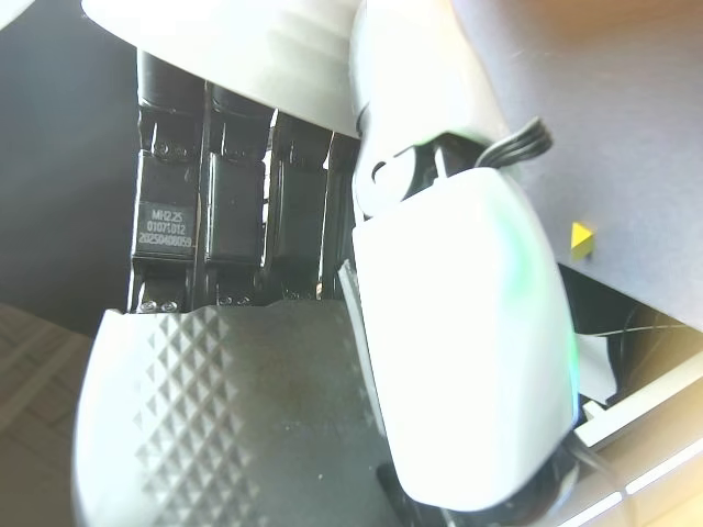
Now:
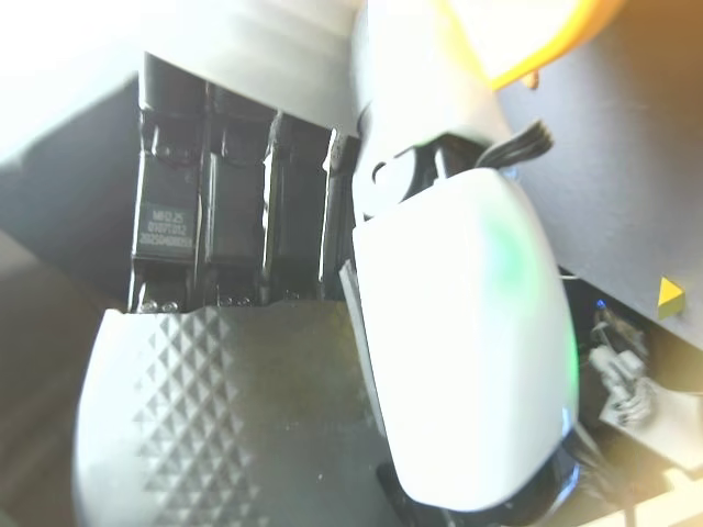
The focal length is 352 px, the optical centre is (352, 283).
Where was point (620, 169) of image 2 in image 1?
[532, 120]
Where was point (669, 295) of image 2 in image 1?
[580, 239]
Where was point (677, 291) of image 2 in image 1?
[586, 233]
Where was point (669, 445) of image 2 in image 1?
[584, 383]
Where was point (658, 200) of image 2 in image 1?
[567, 146]
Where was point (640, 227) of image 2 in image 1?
[553, 176]
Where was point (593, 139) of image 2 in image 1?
[507, 92]
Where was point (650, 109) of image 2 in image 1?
[557, 54]
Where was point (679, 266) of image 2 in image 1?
[587, 209]
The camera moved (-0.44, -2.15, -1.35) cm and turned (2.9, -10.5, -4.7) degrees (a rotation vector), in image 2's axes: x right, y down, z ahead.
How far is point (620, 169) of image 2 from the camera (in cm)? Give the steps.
Match in image 1: (532, 120)
Lens distortion: too large to triangulate
Depth ≈ 34.5 cm
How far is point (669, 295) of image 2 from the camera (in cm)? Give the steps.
Match in image 1: (580, 239)
Lens distortion: too large to triangulate
Depth ≈ 34.7 cm
